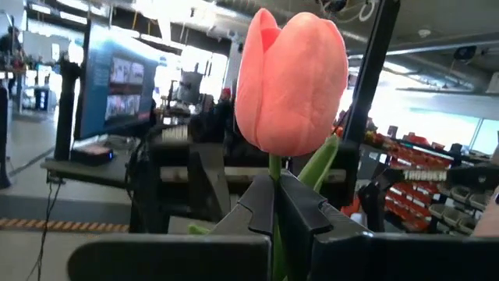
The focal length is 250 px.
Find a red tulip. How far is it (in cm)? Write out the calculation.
Position in the image: (293, 72)
Edges: (239, 75), (342, 92)
Apparent size = √((342 - 239)² + (92 - 75)²) = 104 px
Physical size ≈ 3.8 cm
Distance from the camera = focal length × physical size / apparent size = 250 × 3.8 / 104 = 9.1 cm
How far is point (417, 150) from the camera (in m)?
3.415
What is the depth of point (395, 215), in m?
3.536
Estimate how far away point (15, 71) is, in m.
4.056
